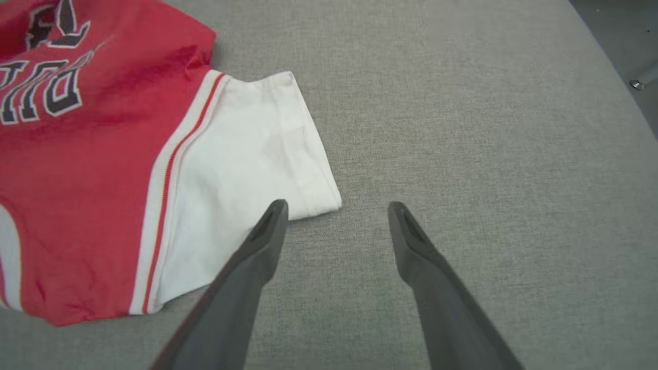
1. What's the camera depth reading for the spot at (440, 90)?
around 18.8 centimeters
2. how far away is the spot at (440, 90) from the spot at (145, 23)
around 22.3 centimeters
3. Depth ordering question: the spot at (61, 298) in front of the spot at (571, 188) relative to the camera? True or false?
true
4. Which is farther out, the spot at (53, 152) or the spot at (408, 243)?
the spot at (53, 152)
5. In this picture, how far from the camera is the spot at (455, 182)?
around 16.3 centimeters
